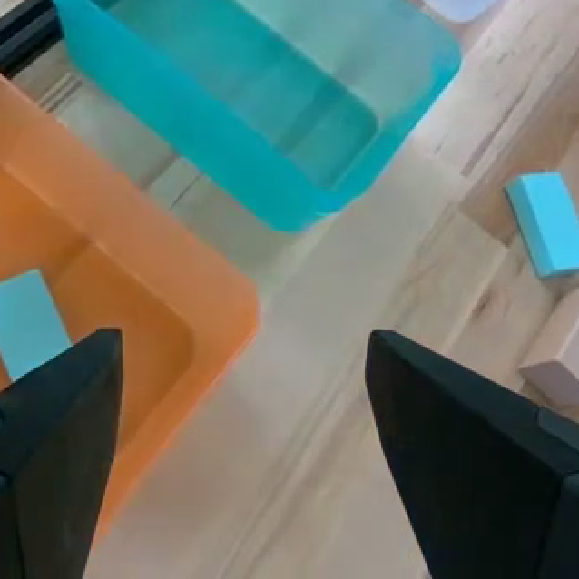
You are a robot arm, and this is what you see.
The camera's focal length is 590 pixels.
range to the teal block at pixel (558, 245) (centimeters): 33.4
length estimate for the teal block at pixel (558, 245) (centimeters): 6.2
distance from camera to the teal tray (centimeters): 35.5
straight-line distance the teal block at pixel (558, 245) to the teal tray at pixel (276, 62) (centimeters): 19.5
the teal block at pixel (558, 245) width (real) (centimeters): 3.4
